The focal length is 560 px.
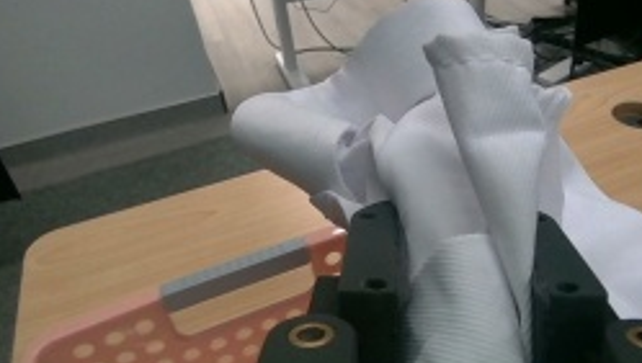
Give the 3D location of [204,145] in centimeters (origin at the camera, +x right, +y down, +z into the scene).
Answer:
(-33.8, -10.5, 174.4)

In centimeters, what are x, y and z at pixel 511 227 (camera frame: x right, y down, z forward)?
(2.9, 0.7, 8.2)

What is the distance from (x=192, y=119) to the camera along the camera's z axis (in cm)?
184.1

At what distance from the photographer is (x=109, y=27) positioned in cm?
163.5

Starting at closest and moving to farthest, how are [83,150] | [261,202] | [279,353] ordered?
[279,353] → [261,202] → [83,150]

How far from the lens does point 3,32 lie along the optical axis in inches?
61.61

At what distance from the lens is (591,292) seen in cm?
7.2

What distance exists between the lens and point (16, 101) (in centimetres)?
166.8

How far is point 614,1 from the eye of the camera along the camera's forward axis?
1.408 meters

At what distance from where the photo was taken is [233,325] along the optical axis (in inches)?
12.54

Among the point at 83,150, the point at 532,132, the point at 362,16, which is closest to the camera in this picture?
the point at 532,132

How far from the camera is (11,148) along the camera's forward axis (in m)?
1.720

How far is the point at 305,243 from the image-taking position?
31.0 centimetres

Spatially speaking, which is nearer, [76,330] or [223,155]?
[76,330]

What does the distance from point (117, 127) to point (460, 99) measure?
181.4 cm

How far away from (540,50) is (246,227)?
1.721 meters

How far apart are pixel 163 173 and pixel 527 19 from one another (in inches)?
58.21

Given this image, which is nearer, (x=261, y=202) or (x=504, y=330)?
(x=504, y=330)

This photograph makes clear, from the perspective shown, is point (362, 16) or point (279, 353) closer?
point (279, 353)

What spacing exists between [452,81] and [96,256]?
0.421 metres

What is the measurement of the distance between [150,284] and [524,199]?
1.240 ft

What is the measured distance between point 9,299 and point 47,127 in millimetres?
573

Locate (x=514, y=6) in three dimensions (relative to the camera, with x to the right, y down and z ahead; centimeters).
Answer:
(80.5, -72.8, 226.4)
